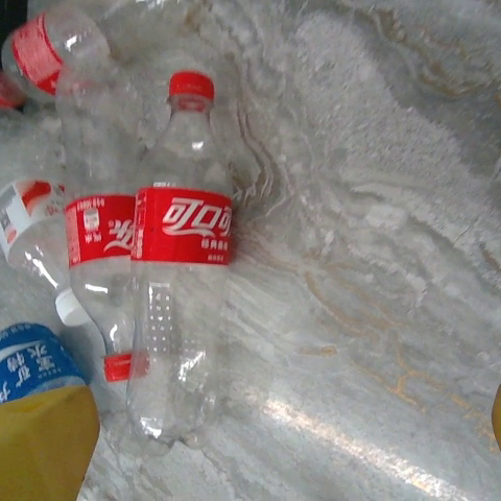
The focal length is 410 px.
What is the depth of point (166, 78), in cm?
33.8
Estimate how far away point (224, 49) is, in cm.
31.0
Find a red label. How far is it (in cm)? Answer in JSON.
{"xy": [182, 224], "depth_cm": 24.3}
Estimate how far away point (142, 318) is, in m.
0.25
